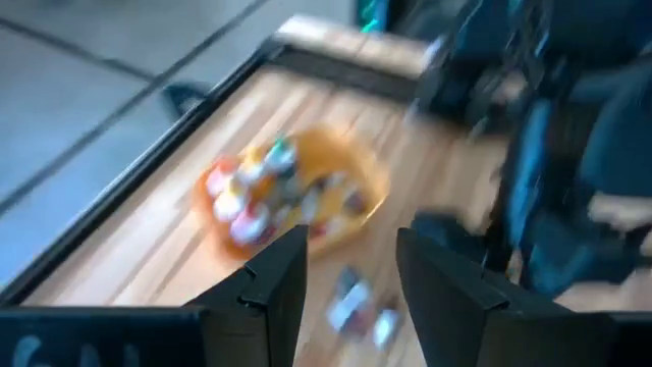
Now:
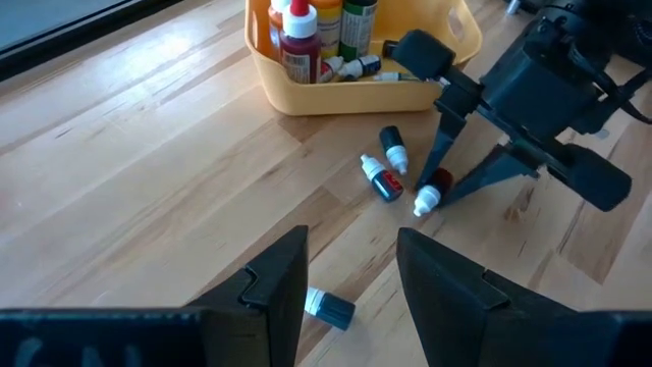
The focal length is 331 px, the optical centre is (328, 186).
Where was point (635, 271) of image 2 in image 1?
hidden
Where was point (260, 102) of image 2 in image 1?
hidden
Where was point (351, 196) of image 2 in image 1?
[331, 344]
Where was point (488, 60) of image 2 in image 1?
[404, 173]
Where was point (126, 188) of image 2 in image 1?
out of view
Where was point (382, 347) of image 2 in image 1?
out of view
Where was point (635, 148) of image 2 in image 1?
hidden
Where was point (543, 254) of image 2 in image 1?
hidden
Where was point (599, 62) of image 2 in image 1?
moved
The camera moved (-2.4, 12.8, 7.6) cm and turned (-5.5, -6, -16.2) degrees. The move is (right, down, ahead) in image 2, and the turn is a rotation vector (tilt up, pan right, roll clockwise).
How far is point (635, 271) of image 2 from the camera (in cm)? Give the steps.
Same point in image 1: hidden, so can't triangulate
Estimated depth: about 27.0 cm
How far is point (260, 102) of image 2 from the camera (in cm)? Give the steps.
Same point in image 1: hidden, so can't triangulate
Estimated depth: about 34.8 cm
